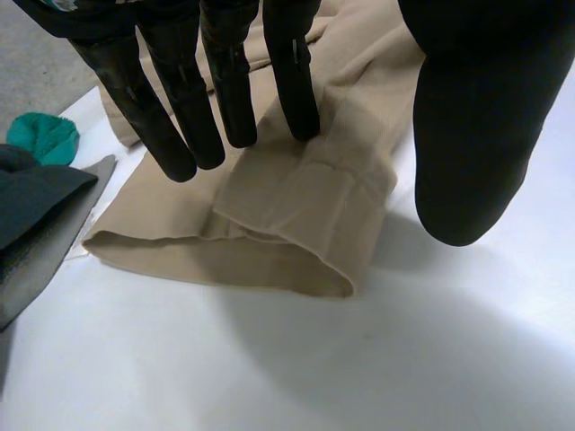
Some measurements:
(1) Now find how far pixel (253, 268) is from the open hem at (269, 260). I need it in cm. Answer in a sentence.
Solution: The actual distance between the open hem at (269, 260) and pixel (253, 268) is close to 0.9 centimetres.
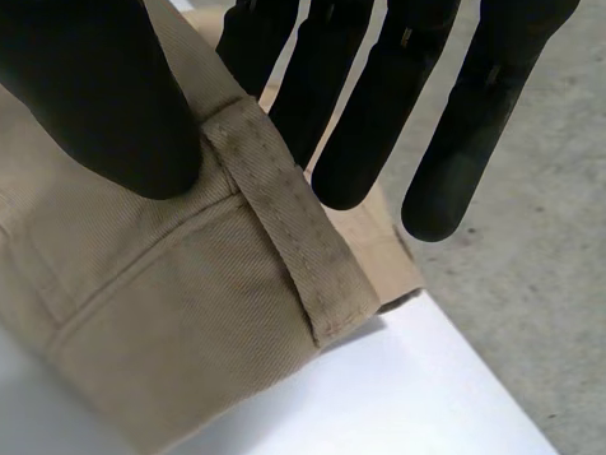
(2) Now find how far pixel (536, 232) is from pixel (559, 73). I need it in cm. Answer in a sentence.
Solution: The actual distance between pixel (559, 73) and pixel (536, 232) is close to 15.2 centimetres.
